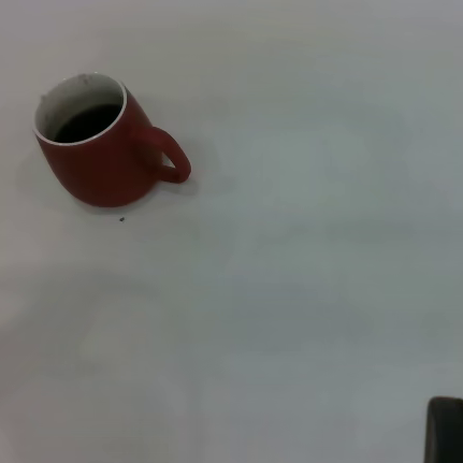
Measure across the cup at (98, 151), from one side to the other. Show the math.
True size: about 9.6 cm
Edge pixels: (63, 185), (143, 111)
Size in pixels = sqrt((143 - 63)^2 + (185 - 111)^2) = 109 px
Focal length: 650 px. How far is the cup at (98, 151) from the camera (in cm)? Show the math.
Depth = focal length * true size / size in pixels = 650 * 9.6 / 109 = 57.2 cm
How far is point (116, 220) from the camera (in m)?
0.583
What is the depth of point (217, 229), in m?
0.570
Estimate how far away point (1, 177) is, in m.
0.616
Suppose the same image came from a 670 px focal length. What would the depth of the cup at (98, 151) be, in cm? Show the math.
Depth = focal length * true size / size in pixels = 670 * 9.6 / 109 = 59.0 cm
